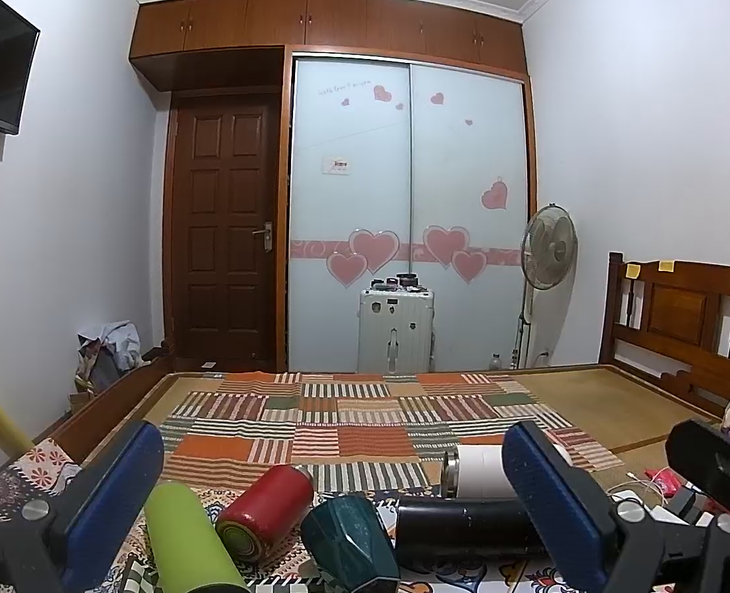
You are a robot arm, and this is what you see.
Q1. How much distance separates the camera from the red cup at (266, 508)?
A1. I'd estimate 326 mm.

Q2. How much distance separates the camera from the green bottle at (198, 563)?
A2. I'd estimate 227 mm.

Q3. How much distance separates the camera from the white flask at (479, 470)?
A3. I'd estimate 368 mm.

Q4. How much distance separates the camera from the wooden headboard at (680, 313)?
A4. I'd estimate 1224 mm.

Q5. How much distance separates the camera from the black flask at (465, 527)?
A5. I'd estimate 305 mm.

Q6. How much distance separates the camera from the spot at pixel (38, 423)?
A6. I'd estimate 1215 mm.

